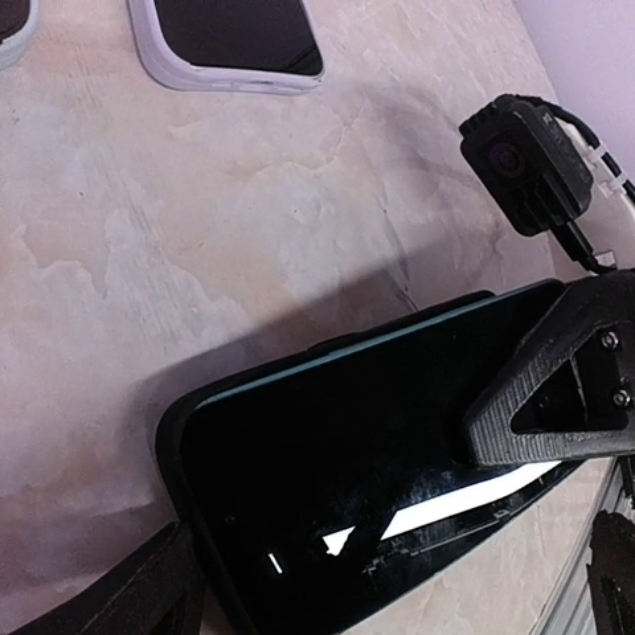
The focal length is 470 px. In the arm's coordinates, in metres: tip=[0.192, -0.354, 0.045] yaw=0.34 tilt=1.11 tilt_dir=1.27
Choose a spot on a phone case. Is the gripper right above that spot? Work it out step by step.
Phone case: pixel (169, 69)
Where the gripper would land: (335, 542)
Offset right in the image ≈ -0.059 m
Offset up in the image ≈ 0.122 m
Image right, in the arm's axes = (cos(yaw), sin(yaw)) = (cos(0.34), sin(0.34)) = (0.943, 0.333)
Image up, in the arm's axes = (-sin(yaw), cos(yaw)) = (-0.333, 0.943)
Move = offset right × image right + offset up × image up = -0.059 × (0.943, 0.333) + 0.122 × (-0.333, 0.943) = (-0.096, 0.095) m
Goal = tip + move = (0.192, -0.354) + (-0.096, 0.095) = (0.096, -0.259) m
Length of the move = √((-0.096)² + 0.095²) = 0.135 m
Lined up (within 0.02 m)? 0.135 ≥ 0.02, so no
